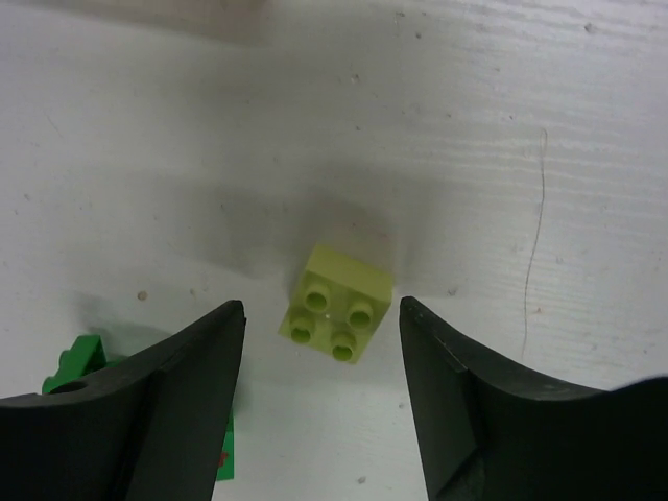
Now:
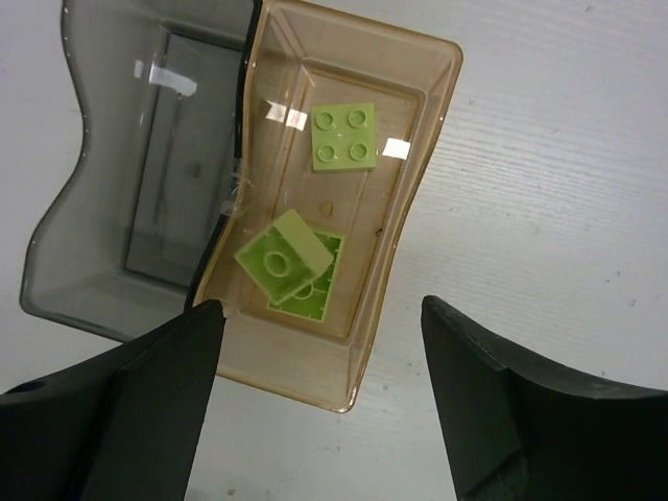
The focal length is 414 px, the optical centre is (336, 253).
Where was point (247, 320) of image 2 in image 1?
out of view
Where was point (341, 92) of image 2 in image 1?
out of view
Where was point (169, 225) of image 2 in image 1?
out of view
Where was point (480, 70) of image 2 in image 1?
out of view
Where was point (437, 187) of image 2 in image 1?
out of view
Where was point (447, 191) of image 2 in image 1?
out of view
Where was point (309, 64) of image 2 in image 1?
out of view
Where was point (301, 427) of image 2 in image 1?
[215, 178]
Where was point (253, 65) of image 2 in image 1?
out of view
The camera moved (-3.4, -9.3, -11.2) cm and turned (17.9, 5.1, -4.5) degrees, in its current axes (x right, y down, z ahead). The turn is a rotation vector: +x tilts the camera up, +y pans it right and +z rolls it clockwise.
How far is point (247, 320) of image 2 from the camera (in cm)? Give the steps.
Same point in image 1: out of view, so can't triangulate
Depth by eye ≈ 24.6 cm
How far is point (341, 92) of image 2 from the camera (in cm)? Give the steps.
Same point in image 1: out of view, so can't triangulate
Depth by eye ≈ 22.1 cm
